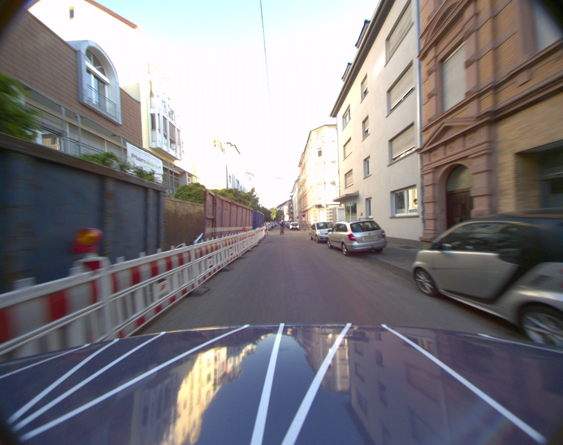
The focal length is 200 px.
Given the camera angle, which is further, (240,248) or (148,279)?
(240,248)

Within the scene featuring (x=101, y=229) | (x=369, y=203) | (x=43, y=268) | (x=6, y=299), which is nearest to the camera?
(x=6, y=299)

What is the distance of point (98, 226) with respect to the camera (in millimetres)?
2585

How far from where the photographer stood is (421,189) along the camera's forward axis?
848cm

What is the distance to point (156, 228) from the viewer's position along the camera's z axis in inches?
158

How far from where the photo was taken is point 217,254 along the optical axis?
6.34 metres

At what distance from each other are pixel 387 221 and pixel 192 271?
10.7m

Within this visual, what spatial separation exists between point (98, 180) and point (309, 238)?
16.9 m

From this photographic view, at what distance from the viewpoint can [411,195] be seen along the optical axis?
11.2m

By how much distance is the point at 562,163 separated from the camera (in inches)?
225

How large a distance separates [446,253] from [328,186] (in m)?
30.0

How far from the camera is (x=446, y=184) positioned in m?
7.30

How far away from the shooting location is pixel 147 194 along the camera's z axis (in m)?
3.65

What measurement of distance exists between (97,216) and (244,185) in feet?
194

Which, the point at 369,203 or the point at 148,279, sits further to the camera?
the point at 369,203

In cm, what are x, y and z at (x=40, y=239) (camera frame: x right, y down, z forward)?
(-241, 15, 197)

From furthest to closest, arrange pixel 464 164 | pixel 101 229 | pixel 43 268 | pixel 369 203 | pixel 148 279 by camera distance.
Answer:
1. pixel 369 203
2. pixel 464 164
3. pixel 148 279
4. pixel 101 229
5. pixel 43 268

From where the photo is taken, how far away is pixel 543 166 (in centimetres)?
495

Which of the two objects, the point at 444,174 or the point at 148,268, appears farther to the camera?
the point at 444,174

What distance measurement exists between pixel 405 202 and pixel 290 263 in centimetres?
764

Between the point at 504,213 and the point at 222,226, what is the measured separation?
883 cm

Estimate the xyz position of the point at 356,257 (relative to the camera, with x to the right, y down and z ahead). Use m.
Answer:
(3.24, 1.46, 8.72)

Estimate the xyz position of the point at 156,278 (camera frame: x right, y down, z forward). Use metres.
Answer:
(-2.10, 0.89, 3.28)
